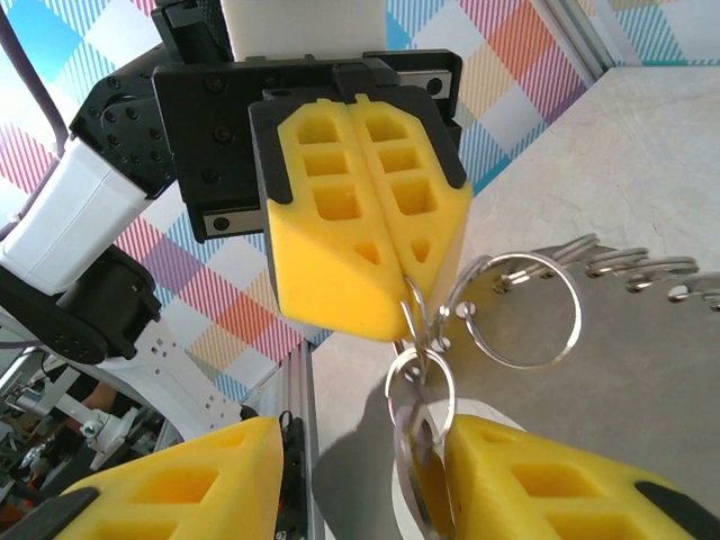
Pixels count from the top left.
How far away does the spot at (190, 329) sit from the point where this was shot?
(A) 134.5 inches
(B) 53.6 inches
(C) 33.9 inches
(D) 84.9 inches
(C)
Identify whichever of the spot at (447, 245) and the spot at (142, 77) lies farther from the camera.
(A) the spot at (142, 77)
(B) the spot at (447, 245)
(A)
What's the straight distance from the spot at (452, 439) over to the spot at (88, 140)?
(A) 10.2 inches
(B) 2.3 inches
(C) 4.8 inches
(A)
